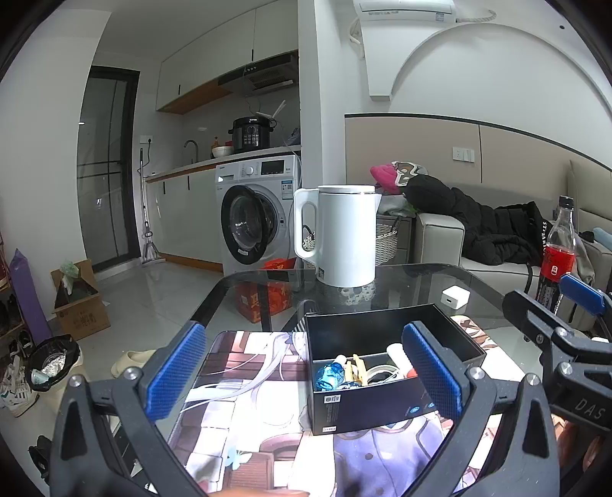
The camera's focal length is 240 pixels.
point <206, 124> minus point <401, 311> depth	1.79 meters
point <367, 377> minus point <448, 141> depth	-1.07 meters
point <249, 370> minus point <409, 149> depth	-1.17 meters
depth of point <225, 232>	1.48 meters
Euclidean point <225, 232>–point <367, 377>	1.42 meters
